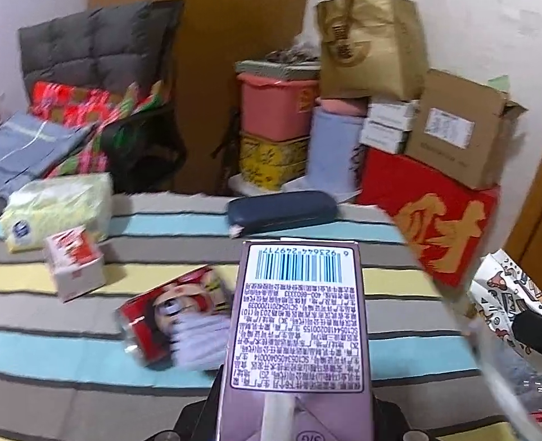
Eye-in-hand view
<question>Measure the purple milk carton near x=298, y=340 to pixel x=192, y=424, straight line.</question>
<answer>3.7 cm</answer>
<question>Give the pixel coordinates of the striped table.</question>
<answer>x=17, y=368</answer>
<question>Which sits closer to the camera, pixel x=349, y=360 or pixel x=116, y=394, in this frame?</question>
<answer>Pixel x=349, y=360</answer>
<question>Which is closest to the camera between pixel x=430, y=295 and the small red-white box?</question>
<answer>The small red-white box</answer>
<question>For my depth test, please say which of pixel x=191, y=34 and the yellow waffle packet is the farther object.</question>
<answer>Not found</answer>
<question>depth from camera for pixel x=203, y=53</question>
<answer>94.2 cm</answer>
